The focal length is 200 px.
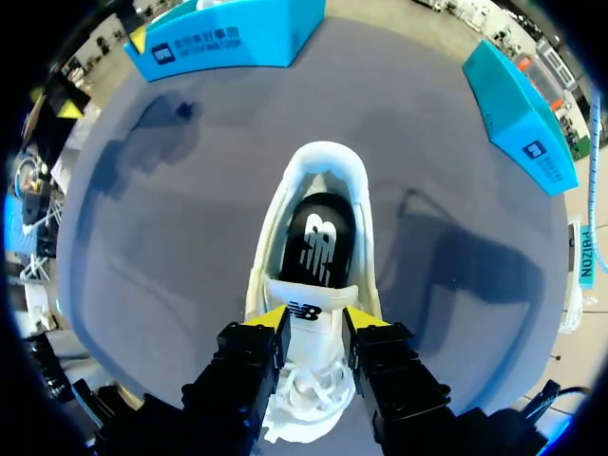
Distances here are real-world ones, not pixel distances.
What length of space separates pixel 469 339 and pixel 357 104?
390 mm

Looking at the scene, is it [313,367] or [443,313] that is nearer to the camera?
[313,367]

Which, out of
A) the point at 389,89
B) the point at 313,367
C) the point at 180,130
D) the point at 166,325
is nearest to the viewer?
the point at 313,367

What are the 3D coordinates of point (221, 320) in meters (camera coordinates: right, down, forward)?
(-0.107, 0.098, 0.192)

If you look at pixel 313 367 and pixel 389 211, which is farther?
pixel 389 211

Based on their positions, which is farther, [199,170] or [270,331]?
[199,170]

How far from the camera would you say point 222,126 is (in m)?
0.22

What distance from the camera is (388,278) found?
21.0cm

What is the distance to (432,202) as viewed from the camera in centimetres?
22.7

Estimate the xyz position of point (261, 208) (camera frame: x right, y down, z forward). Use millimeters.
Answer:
(-61, -27, 212)

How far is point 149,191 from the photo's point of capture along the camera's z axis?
0.672ft

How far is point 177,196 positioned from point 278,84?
0.22m

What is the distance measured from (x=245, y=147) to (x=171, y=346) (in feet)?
0.91

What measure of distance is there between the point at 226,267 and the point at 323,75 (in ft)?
1.02

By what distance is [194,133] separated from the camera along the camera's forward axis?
0.720ft

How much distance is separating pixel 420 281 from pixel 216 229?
0.24m

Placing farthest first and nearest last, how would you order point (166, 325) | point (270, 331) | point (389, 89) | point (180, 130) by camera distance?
point (389, 89) > point (180, 130) > point (166, 325) > point (270, 331)

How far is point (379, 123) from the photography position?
238mm

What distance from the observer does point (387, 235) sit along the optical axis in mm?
217

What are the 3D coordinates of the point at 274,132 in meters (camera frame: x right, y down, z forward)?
(-0.054, -0.127, 0.225)

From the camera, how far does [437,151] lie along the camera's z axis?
240 mm

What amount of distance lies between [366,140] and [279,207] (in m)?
0.17

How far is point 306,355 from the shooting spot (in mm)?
110
